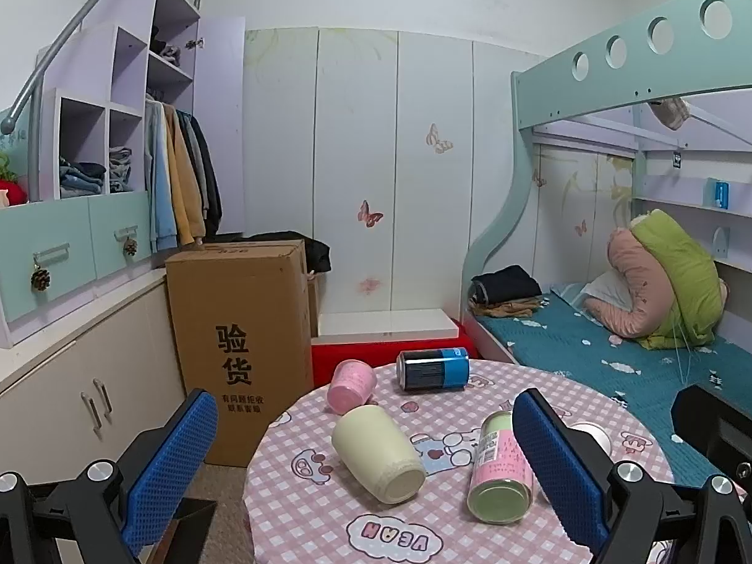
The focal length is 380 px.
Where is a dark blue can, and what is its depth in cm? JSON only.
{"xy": [432, 370], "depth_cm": 57.9}
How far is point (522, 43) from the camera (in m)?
1.658
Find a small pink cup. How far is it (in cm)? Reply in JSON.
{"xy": [352, 384], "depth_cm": 53.1}
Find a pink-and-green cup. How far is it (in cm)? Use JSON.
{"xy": [499, 469], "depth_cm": 32.4}
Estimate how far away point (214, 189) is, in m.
1.575
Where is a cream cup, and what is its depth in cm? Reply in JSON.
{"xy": [377, 462], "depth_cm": 35.7}
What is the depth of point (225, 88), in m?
1.530
